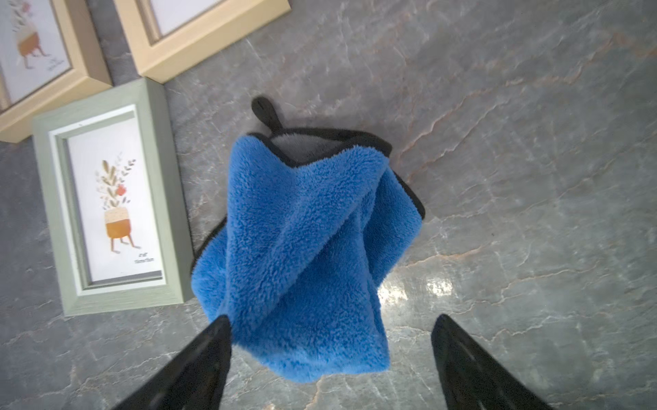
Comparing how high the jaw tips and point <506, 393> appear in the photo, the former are higher.
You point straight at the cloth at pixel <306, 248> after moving 1.5cm to the left and 2.1cm up.
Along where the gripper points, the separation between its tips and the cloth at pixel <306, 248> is 2.6cm.
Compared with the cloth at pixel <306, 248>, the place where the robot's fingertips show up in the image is lower.
